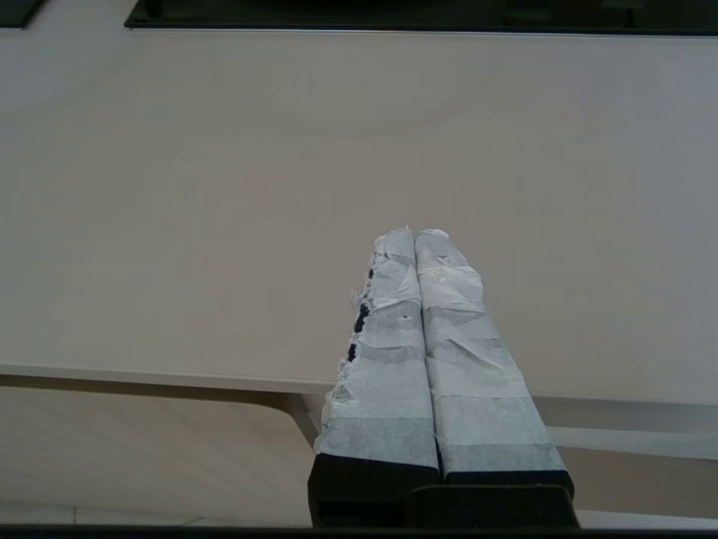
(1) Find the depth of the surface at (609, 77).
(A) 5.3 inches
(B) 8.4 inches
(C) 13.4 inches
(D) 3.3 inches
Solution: (C)
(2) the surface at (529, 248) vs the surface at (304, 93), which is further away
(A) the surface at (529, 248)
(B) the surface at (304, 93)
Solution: (B)
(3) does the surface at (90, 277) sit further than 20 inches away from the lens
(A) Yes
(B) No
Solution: (B)
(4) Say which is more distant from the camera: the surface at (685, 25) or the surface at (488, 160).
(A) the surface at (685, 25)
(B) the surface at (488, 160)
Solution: (A)
